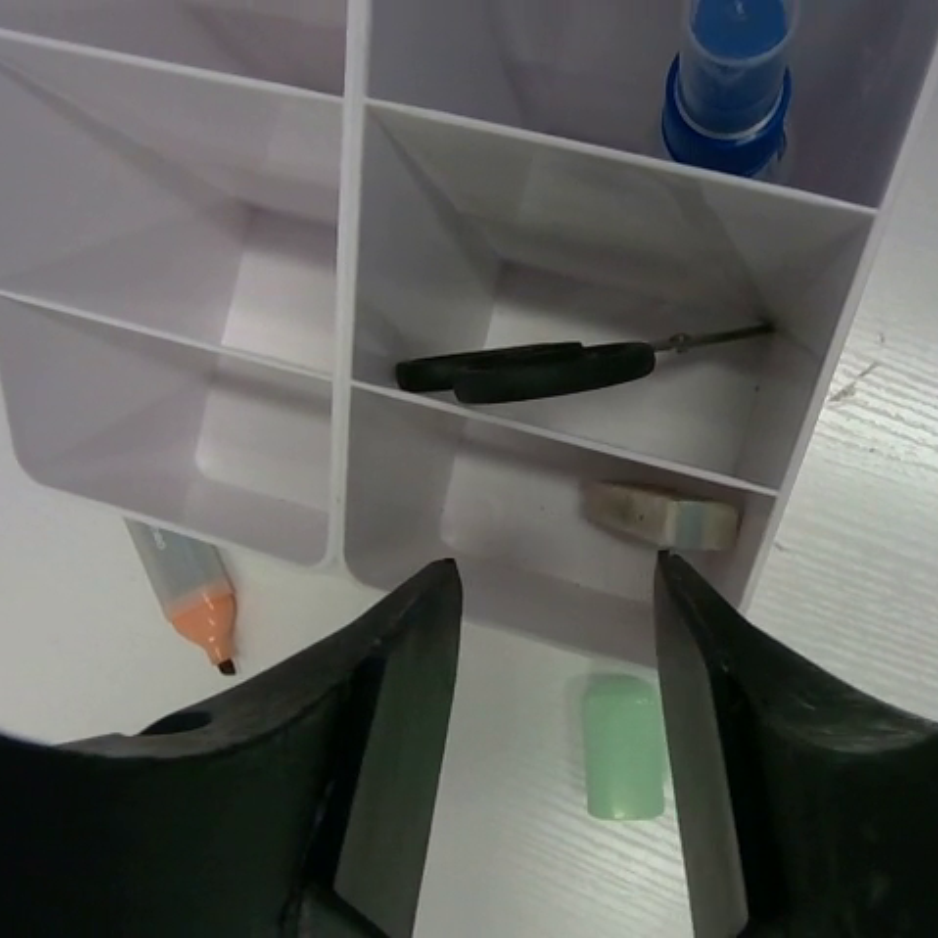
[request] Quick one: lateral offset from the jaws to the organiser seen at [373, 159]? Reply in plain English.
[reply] 3 centimeters to the left to line up with the organiser seen at [373, 159].
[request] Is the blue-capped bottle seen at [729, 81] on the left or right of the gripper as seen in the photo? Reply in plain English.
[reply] Right, as far as I can tell.
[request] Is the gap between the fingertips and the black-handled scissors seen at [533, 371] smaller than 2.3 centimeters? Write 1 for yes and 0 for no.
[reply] 0
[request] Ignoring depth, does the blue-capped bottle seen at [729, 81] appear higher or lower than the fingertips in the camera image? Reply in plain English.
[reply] In the camera image, the blue-capped bottle seen at [729, 81] appears higher than the fingertips.
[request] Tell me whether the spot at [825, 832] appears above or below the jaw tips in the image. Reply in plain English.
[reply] In the image, the spot at [825, 832] is below the jaw tips.
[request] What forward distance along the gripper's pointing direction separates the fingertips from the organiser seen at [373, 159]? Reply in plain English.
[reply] That'd be 6 centimeters.
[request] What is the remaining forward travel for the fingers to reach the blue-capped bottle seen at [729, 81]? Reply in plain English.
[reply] Approximately 5 centimeters.
